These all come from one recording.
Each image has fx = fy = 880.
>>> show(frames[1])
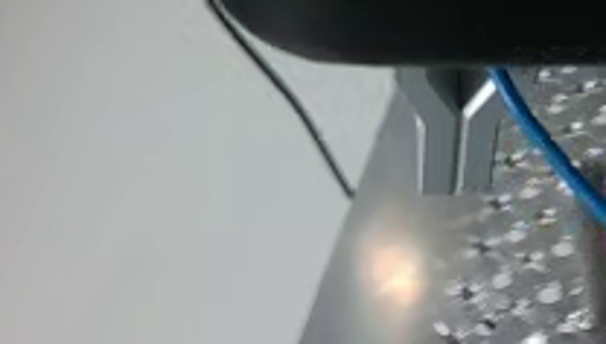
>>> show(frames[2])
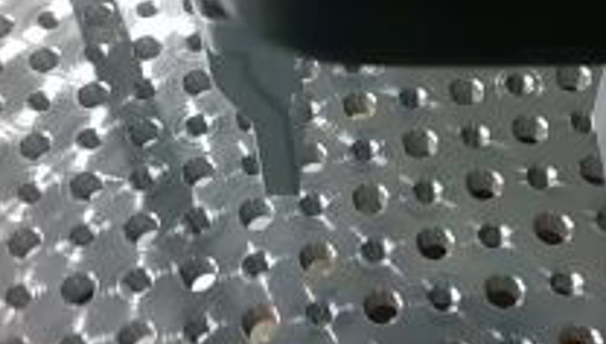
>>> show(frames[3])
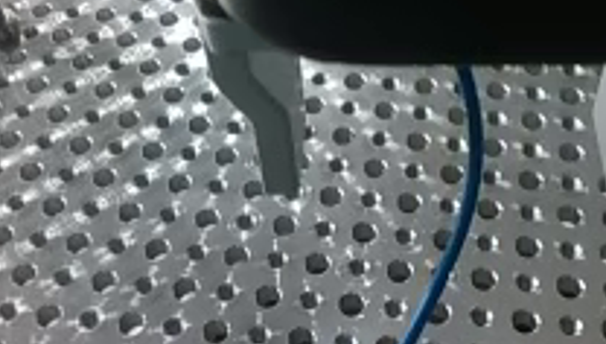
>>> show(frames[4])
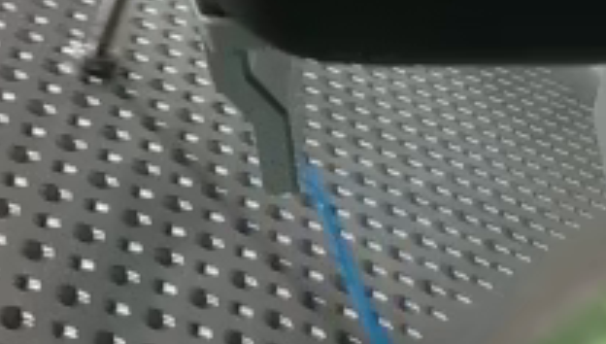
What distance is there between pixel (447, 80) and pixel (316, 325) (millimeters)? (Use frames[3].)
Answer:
114
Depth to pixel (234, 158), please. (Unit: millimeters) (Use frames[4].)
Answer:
381
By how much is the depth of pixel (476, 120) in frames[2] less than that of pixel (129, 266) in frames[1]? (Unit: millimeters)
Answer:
928
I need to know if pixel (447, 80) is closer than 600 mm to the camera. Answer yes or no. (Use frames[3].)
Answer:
Yes.
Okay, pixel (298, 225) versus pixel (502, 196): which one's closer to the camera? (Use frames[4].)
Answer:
pixel (298, 225)
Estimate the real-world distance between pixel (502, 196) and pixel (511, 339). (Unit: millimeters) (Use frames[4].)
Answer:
104
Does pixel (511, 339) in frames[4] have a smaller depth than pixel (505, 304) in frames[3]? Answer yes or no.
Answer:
No.
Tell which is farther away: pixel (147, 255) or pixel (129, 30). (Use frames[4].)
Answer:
pixel (129, 30)
